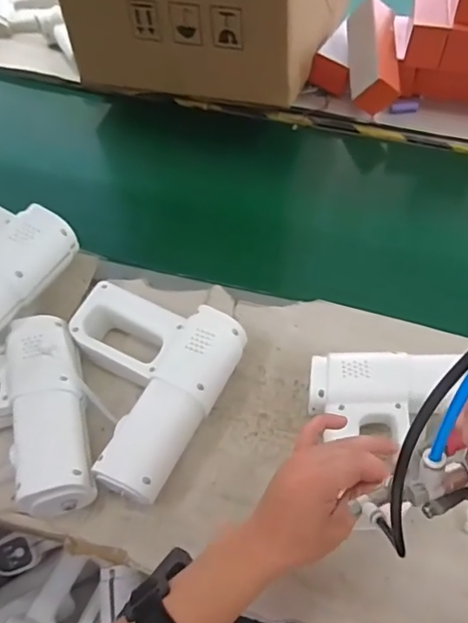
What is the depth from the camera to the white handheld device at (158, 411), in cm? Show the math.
Edges: (208, 304), (103, 486)
Physical span across the line of sight ≈ 22.6 cm
Apparent span = √((208 - 103)² + (486 - 304)²) = 210 px
Focal length ≈ 510 px
Depth = focal length · physical span / apparent span = 510 · 22.6 / 210 = 54.9 cm
